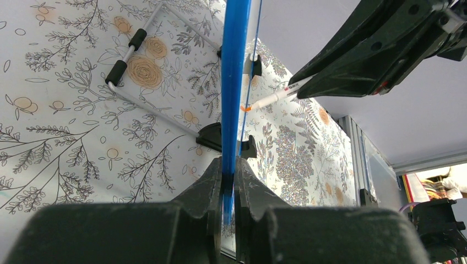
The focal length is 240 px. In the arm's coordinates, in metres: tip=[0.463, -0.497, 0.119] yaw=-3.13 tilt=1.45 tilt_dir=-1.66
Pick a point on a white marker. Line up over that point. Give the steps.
White marker: at (291, 90)
Spot straight below the gripper: (161, 197)
Error right in the picture ≈ 0.071 m
Error up in the picture ≈ 0.098 m
Picture right, in the arm's axes = (cos(yaw), sin(yaw)) = (cos(-3.13), sin(-3.13)) = (-1.000, -0.012)
Picture up, in the arm's axes = (-sin(yaw), cos(yaw)) = (0.012, -1.000)
Move = error right * picture right + error up * picture up = 0.071 * (-1.000, -0.012) + 0.098 * (0.012, -1.000) = (-0.070, -0.099) m
Target = tip + move = (0.463, -0.497) + (-0.070, -0.099) = (0.393, -0.596) m
Length of the move = sqrt((-0.070)^2 + (-0.099)^2) = 0.121 m
Lined up already (within 0.02 m)? 0.121 >= 0.02, so no
